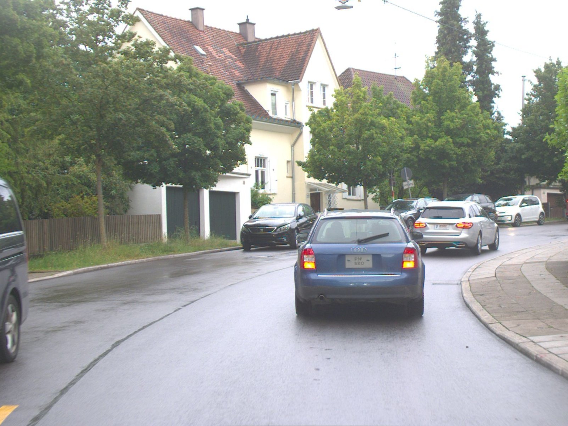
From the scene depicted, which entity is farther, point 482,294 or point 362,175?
point 362,175

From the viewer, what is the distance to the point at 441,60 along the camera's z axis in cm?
5807

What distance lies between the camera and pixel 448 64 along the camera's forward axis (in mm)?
57689

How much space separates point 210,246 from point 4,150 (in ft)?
23.4

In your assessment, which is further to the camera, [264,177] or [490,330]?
[264,177]

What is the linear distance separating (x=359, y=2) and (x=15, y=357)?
2528cm

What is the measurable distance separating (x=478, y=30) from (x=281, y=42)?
13.7m

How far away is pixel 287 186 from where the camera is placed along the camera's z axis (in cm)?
5671

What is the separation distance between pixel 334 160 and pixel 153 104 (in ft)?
60.3

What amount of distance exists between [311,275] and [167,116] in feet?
57.3

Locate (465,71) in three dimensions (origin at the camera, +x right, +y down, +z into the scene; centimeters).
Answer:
(866, -668, 5786)

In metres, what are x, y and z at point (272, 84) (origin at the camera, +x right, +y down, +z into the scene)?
(-0.56, -5.98, 56.99)

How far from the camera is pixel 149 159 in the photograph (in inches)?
1442

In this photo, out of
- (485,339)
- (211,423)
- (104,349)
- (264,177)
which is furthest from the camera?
(264,177)

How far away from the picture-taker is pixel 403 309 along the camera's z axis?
15.8 meters

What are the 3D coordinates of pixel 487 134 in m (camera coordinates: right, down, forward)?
(9.51, -3.66, 56.57)

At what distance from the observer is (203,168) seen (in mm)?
38952

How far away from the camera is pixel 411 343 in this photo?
13819 millimetres

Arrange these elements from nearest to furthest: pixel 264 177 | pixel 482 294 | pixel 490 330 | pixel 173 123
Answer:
pixel 490 330 < pixel 482 294 < pixel 173 123 < pixel 264 177

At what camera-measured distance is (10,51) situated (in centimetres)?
2086

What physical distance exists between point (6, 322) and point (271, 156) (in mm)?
44907

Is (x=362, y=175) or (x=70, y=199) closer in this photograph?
(x=70, y=199)

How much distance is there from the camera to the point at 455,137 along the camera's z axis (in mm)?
55718
